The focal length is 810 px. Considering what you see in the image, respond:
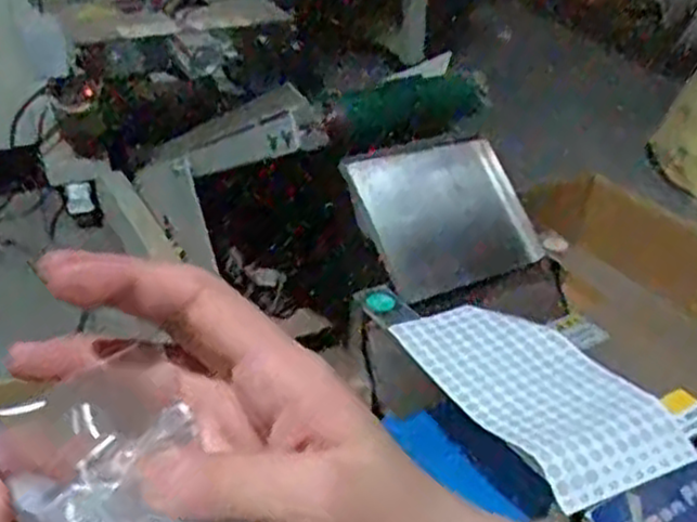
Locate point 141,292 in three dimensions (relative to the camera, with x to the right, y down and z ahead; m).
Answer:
(-0.069, 0.011, 0.274)

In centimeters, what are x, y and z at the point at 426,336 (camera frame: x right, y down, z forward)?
(6.6, 6.3, 68.4)

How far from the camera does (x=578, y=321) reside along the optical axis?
71.9 centimetres

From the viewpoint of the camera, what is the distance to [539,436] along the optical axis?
0.572 metres

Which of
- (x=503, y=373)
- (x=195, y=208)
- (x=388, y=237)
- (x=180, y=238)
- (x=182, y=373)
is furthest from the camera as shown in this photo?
(x=180, y=238)

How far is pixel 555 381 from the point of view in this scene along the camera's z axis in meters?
0.636

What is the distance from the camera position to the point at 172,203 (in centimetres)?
128.2

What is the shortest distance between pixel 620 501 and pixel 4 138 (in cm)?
131.5

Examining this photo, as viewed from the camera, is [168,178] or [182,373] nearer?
[182,373]

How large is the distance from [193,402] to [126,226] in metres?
1.148

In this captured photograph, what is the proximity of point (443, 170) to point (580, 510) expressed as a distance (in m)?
0.399

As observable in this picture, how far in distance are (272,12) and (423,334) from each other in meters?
0.835

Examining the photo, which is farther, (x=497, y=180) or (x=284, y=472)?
(x=497, y=180)

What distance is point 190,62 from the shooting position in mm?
1308

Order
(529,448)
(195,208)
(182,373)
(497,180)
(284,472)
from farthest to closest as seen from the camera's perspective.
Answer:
(195,208)
(497,180)
(529,448)
(182,373)
(284,472)

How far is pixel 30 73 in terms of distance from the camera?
56.92 inches

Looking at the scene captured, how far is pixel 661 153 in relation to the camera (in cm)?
85.4

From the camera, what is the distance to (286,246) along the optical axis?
1.152m

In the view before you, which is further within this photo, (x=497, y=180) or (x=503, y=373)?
(x=497, y=180)

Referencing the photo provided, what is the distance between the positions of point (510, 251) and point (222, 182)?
0.458 metres

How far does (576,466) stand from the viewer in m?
0.544

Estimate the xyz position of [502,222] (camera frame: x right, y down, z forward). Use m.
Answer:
(0.159, -0.040, 0.838)

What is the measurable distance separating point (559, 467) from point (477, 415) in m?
0.085
